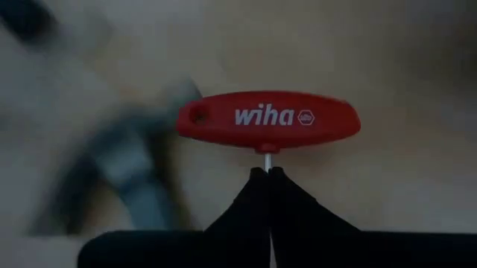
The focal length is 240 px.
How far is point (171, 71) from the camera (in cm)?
16.9
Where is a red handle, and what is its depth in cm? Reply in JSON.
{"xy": [267, 121], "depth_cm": 9.9}
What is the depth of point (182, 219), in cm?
13.3
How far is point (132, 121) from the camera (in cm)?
13.8
